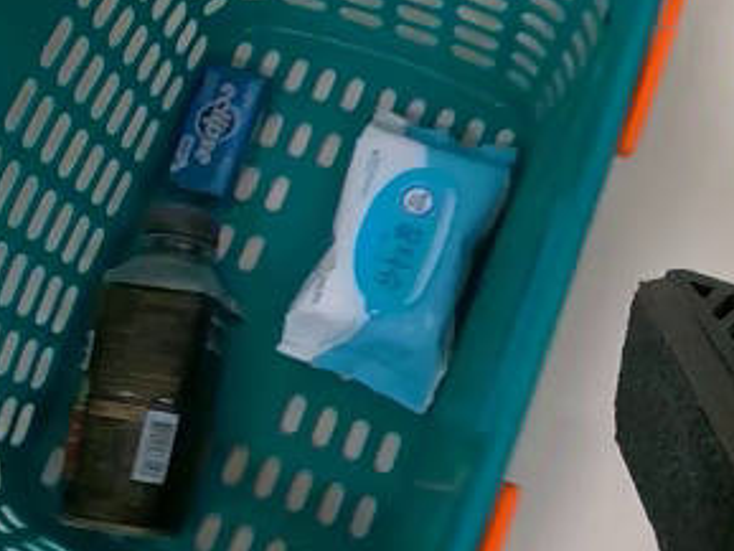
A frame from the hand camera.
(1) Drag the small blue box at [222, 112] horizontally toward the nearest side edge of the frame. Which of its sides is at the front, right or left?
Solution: left
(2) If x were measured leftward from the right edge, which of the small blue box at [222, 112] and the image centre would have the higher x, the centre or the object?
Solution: the object
